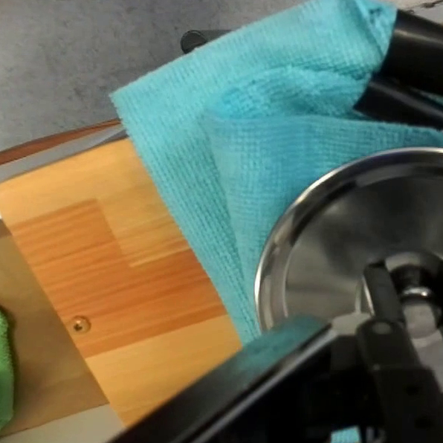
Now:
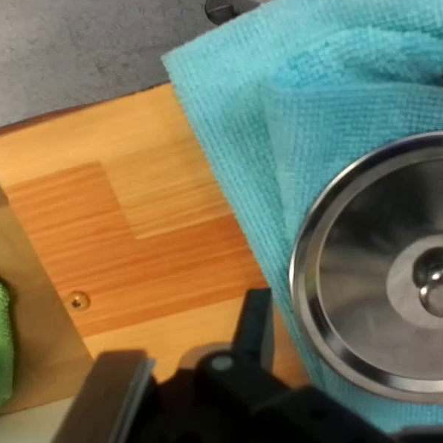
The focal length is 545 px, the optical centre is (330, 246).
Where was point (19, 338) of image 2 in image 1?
[18, 362]
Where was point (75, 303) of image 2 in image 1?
[77, 327]
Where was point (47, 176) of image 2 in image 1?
[47, 214]
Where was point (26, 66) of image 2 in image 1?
[4, 93]
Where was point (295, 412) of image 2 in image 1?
on the gripper
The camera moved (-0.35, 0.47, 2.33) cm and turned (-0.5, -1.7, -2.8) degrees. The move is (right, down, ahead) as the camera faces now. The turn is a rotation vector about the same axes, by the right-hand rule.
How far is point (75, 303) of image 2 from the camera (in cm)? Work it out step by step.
Match in image 1: (77, 327)
Lens distortion: small
Corrected for the turn = (77, 327) rotated by (0.5, 1.7, 2.8) degrees = (93, 309)
Shift in x = 93 − 75 = 18 px
Pixels from centre = 93 − 330 = -237 px
Depth = (focal length × move right − pixels from centre × move ahead) / shift = (545 × (-0.35) − (-237) × 2.33) / 18 = (-190.75 − (-552.21)) / 18 = 361.46 / 18 = 20.1 cm
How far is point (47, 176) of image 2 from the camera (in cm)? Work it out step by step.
Match in image 1: (47, 214)
Lens distortion: small
Corrected for the turn = (47, 214) rotated by (0.5, 1.7, 2.8) degrees = (69, 197)
Shift in x = 69 − 47 = 22 px
Pixels from centre = 69 − 330 = -261 px
Depth = (focal length × move right − pixels from centre × move ahead) / shift = (545 × (-0.35) − (-261) × 2.33) / 22 = (-190.75 − (-608.13)) / 22 = 417.38 / 22 = 19.0 cm
